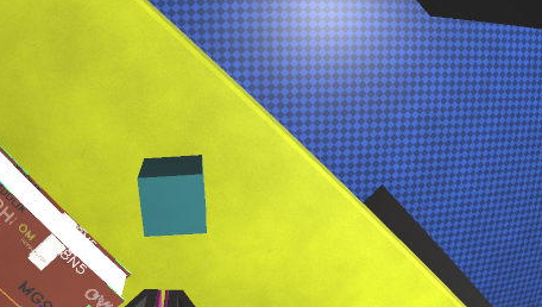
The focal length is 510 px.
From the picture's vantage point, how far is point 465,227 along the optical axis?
1.06 meters

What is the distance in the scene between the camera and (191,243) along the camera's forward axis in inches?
9.69

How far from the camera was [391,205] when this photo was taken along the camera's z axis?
3.006 feet

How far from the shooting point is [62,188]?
0.752ft

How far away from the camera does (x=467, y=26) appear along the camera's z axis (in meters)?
0.93

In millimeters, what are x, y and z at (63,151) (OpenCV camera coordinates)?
(-97, 0, 224)

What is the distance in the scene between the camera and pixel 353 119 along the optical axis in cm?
94.7

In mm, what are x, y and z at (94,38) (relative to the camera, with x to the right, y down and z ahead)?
(-78, -51, 211)

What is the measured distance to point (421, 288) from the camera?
27.4cm

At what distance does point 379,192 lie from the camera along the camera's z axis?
980 mm
